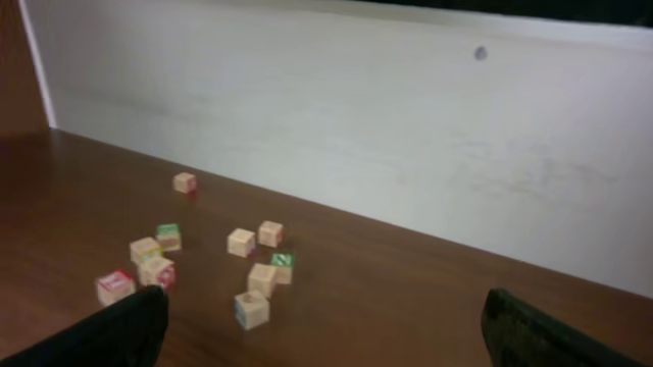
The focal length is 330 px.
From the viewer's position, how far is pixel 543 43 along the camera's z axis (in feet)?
1.571

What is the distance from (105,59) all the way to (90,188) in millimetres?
344

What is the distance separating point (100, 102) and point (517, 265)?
101.9cm

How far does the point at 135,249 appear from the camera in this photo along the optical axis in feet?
1.488

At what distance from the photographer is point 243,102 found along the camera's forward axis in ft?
2.283

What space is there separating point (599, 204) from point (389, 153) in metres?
0.345

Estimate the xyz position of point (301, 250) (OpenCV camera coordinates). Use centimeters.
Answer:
(-3.6, 11.2, 54.7)

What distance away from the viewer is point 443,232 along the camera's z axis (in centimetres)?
63.7

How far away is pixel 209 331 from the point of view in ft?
1.249

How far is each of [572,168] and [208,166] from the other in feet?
2.368

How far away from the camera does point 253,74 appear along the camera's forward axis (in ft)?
2.185

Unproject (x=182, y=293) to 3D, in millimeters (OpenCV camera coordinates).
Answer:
(-185, 144, 430)

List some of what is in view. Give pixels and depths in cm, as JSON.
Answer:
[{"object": "pale wall", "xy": [408, 134], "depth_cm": 59.6}]

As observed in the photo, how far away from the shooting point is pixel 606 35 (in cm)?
44.9

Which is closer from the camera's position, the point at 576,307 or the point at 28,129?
the point at 576,307

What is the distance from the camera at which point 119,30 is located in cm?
74.7

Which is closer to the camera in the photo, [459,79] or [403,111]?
[459,79]

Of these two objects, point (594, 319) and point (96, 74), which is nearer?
point (594, 319)
